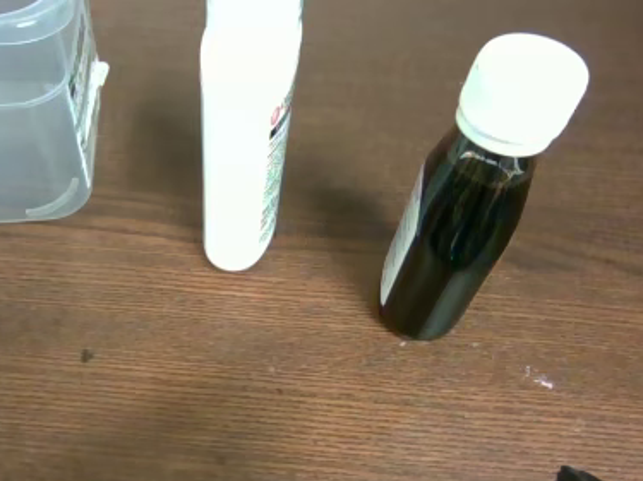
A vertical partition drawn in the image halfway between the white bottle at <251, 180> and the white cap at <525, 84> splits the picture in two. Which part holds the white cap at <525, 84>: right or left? right
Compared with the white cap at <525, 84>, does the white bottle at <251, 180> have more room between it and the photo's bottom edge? no
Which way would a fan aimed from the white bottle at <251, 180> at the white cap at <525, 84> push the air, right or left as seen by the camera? right
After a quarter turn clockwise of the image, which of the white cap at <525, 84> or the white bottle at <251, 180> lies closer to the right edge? the white cap
